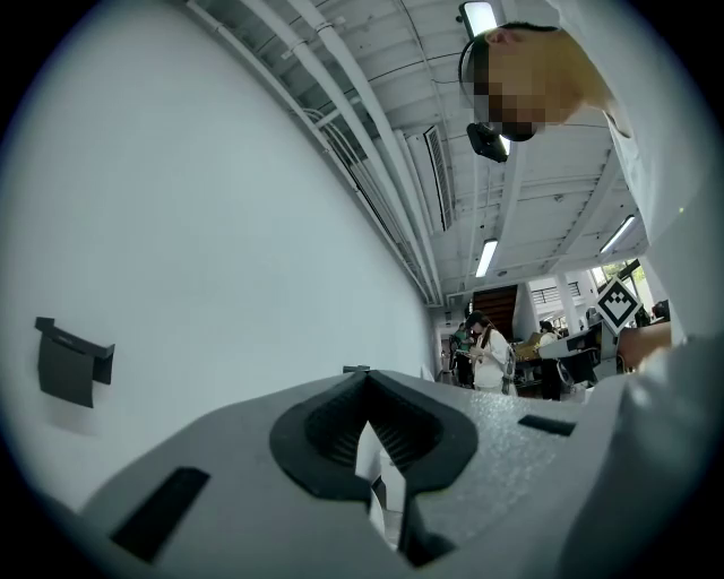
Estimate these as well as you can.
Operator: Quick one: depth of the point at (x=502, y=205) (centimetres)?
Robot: 175.2
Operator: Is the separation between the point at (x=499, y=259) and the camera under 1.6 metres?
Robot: No
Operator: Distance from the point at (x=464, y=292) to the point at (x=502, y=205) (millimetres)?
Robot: 2695
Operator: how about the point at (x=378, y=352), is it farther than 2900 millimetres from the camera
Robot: No
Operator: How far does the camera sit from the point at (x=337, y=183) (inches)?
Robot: 50.4
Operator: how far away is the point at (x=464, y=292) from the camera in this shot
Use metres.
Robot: 4.039
